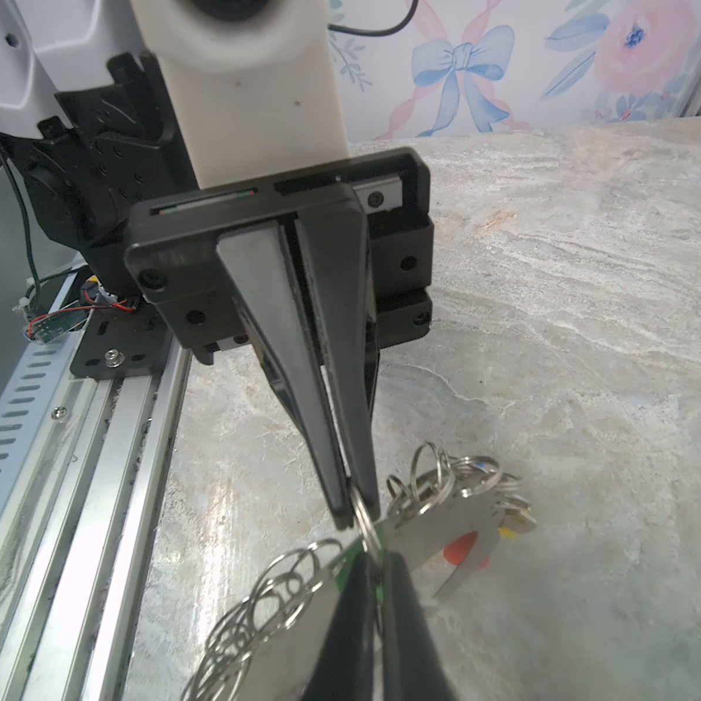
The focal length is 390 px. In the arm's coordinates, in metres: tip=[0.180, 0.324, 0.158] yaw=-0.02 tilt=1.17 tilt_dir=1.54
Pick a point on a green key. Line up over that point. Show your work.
Green key: at (373, 541)
Spot straight below the gripper: (370, 647)
Error right in the picture ≈ 0.000 m
Error up in the picture ≈ 0.005 m
Picture right, in the arm's axes = (cos(yaw), sin(yaw)) = (cos(-0.02), sin(-0.02)) = (1.000, -0.020)
Picture up, in the arm's axes = (-sin(yaw), cos(yaw)) = (0.020, 1.000)
Move = error right × picture right + error up × picture up = 0.000 × (1.000, -0.020) + 0.005 × (0.020, 1.000) = (0.000, 0.005) m
Target = tip + move = (0.180, 0.324) + (0.000, 0.005) = (0.180, 0.329) m
Distance to move = √(0.000² + 0.005²) = 0.005 m
Lined up before moving (within 0.02 m)? 0.005 < 0.02, so yes
